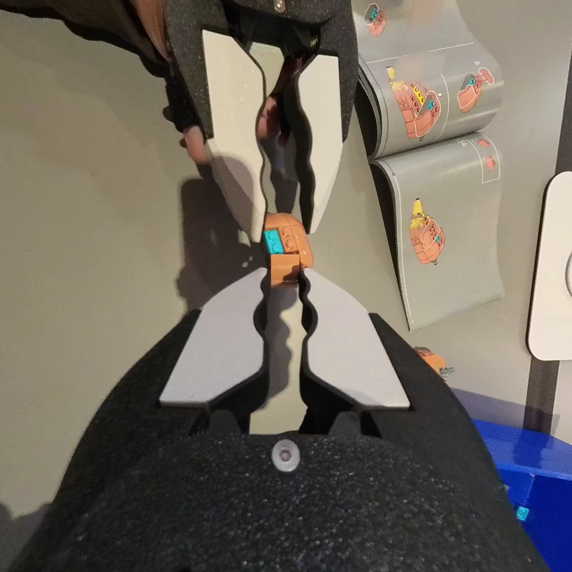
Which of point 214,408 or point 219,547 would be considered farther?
point 214,408

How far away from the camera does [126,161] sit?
0.659ft

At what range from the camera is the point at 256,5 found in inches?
4.12

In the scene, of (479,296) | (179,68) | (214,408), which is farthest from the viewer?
(479,296)

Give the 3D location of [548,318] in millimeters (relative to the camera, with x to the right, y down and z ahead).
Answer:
(321, 40, 294)

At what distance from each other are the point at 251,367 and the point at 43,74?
10.99 inches

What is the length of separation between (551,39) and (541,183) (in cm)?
15.4

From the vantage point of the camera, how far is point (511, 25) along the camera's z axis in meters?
0.26

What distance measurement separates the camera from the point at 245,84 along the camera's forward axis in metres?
0.11

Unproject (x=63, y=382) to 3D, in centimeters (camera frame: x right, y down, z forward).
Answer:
(-18.7, 8.2, 20.3)

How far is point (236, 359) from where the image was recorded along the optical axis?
0.07m

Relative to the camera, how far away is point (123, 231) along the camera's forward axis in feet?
0.67

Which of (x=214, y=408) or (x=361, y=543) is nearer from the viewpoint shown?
(x=361, y=543)

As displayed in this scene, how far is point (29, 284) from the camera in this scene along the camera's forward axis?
194 millimetres

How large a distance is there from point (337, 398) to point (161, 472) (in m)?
0.04

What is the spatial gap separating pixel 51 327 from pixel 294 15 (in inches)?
10.52

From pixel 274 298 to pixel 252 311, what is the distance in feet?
0.46

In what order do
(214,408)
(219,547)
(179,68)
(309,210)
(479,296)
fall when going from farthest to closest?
(479,296), (309,210), (179,68), (214,408), (219,547)

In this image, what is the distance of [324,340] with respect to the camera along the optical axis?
8.3 centimetres

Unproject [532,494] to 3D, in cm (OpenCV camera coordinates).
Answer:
(32.0, 27.1, 31.1)

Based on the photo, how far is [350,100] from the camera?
0.14m

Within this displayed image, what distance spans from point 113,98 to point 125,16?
0.198 ft

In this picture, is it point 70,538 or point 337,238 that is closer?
point 70,538
